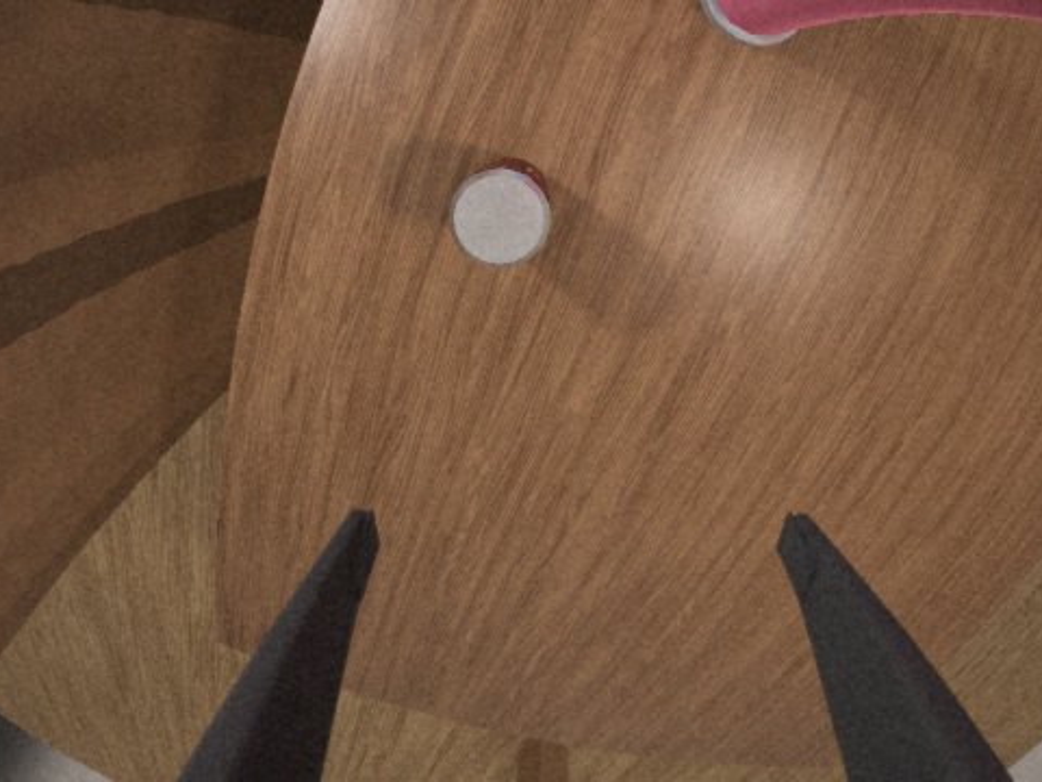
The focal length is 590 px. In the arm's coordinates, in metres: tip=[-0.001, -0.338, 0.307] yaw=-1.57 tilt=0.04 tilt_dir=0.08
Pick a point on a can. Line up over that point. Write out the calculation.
Can: pixel (502, 213)
Going straight down, the gripper lands at: (554, 212)
Gap right in the image ≈ -0.035 m
Gap up in the image ≈ 0.017 m
Image right, in the arm's axes = (cos(yaw), sin(yaw)) = (cos(-1.57), sin(-1.57)) = (0.001, -1.000)
Image up, in the arm's axes = (-sin(yaw), cos(yaw)) = (1.000, 0.001)
Move = gap right · image right + gap up · image up = -0.035 · (0.001, -1.000) + 0.017 · (1.000, 0.001) = (0.017, 0.035) m
New position = tip + move = (-0.001, -0.338) + (0.017, 0.035) = (0.016, -0.303) m
Distance to move = √(0.017² + 0.035²) = 0.039 m
Lined up already (within 0.02 m)? 0.039 ≥ 0.02, so no
